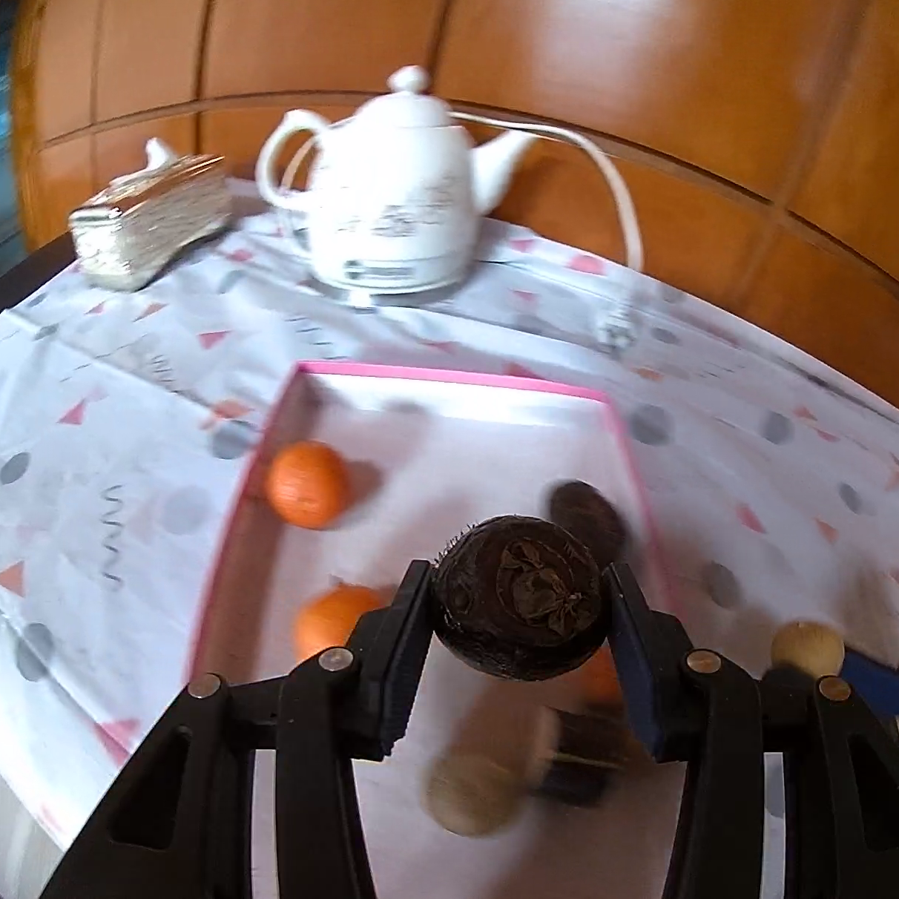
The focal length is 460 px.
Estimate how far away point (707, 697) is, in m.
0.067
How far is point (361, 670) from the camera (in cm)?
7.5
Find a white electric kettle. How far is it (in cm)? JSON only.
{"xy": [395, 200], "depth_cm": 28.8}
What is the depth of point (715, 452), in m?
0.301
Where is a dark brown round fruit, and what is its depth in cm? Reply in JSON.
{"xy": [519, 602], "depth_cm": 10.0}
